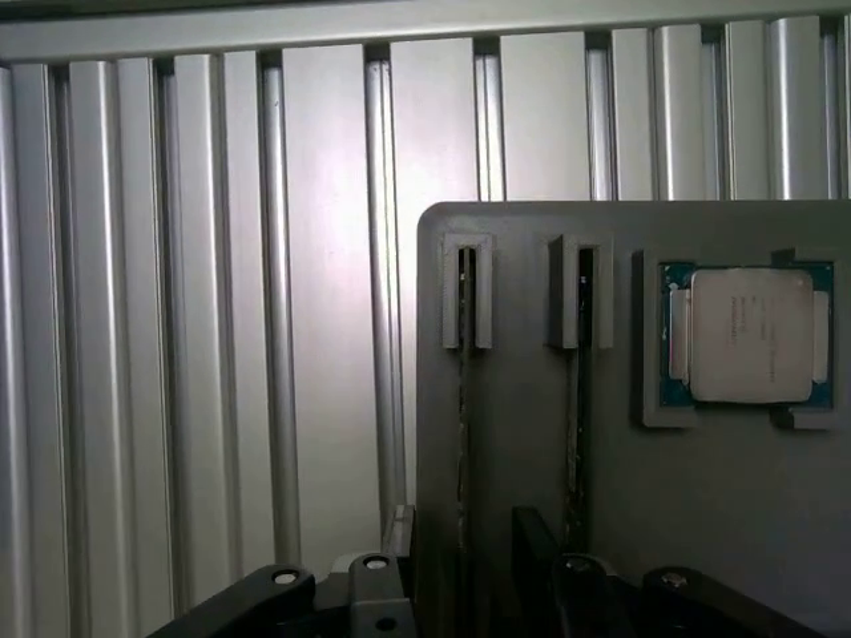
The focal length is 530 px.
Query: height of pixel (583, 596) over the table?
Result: 9.9 cm
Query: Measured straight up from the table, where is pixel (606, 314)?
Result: 3.1 cm
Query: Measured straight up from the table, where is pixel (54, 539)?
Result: 0.0 cm
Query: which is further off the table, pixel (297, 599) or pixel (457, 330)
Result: pixel (297, 599)
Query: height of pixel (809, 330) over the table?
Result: 2.2 cm
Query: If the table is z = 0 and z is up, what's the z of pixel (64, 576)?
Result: 0.0 cm
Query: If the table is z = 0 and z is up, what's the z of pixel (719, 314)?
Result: 2.2 cm
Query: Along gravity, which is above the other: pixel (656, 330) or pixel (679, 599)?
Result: pixel (679, 599)
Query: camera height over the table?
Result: 18.9 cm
